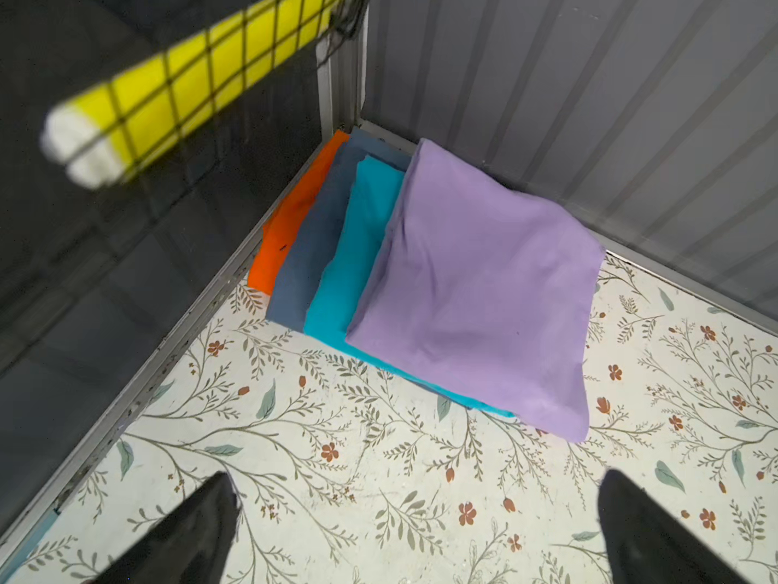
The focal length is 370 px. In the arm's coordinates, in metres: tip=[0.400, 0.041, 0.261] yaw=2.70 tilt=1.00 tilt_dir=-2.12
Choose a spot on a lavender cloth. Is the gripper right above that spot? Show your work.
Lavender cloth: at (478, 292)
Where the gripper would land: (363, 508)
Offset right in the picture ≈ 0.087 m
Offset up in the picture ≈ 0.152 m
Picture right, in the arm's axes = (cos(yaw), sin(yaw)) = (cos(2.70), sin(2.70)) = (-0.904, 0.427)
Picture up, in the arm's axes = (-sin(yaw), cos(yaw)) = (-0.427, -0.904)
Move = offset right · picture right + offset up · picture up = 0.087 · (-0.904, 0.427) + 0.152 · (-0.427, -0.904) = (-0.144, -0.100) m
New position = tip + move = (0.400, 0.041) + (-0.144, -0.100) = (0.256, -0.059) m
Length of the move = √((-0.144)² + (-0.100)²) = 0.175 m
Lined up (within 0.02 m)? 0.175 ≥ 0.02, so no
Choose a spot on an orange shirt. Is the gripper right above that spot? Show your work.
Orange shirt: at (281, 226)
Where the gripper would land: (363, 508)
Offset right in the picture ≈ -0.097 m
Offset up in the picture ≈ 0.228 m
Picture right, in the arm's axes = (cos(yaw), sin(yaw)) = (cos(2.70), sin(2.70)) = (-0.904, 0.427)
Picture up, in the arm's axes = (-sin(yaw), cos(yaw)) = (-0.427, -0.904)
Move = offset right · picture right + offset up · picture up = -0.097 · (-0.904, 0.427) + 0.228 · (-0.427, -0.904) = (-0.010, -0.248) m
New position = tip + move = (0.400, 0.041) + (-0.010, -0.248) = (0.390, -0.207) m
Length of the move = √((-0.010)² + (-0.248)²) = 0.248 m
Lined up (within 0.02 m)? 0.248 ≥ 0.02, so no
